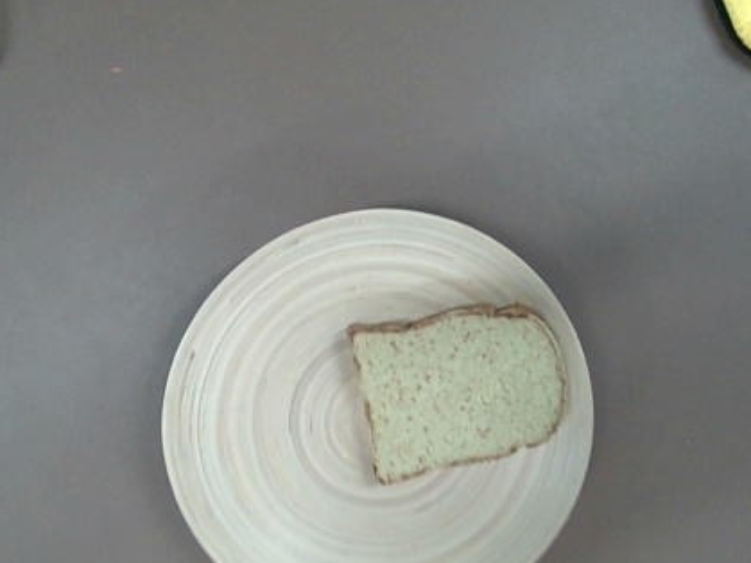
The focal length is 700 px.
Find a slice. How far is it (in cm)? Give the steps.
Location: (461, 384)
Edges: (365, 405), (563, 367)
Size in pixels = √((563 - 365)² + (405 - 367)²) = 202 px
True size ≈ 13.8 cm
Depth = focal length × true size / size in pixels = 700 × 13.8 / 202 = 47.8 cm
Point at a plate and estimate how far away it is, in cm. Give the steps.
Location: (337, 549)
Edges: (162, 420), (592, 420)
Size in pixels = 592 - 162 = 430 px
True size ≈ 30.3 cm
Depth = focal length × true size / size in pixels = 700 × 30.3 / 430 = 49.3 cm
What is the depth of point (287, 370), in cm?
48.6
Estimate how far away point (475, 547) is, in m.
0.517
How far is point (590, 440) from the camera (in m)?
0.501
